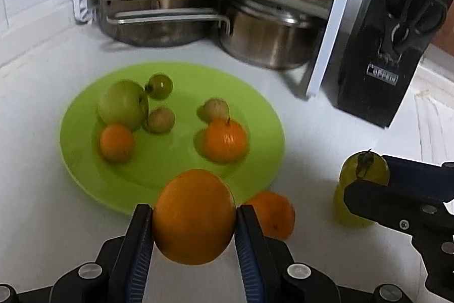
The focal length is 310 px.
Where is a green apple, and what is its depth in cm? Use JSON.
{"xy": [122, 104], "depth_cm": 28.2}
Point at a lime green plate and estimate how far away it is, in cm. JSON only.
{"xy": [162, 157], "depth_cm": 29.1}
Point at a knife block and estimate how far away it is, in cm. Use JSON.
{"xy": [372, 79], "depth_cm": 33.6}
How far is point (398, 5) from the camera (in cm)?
26.0
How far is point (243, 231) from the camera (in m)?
0.10
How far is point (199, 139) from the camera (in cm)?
31.2
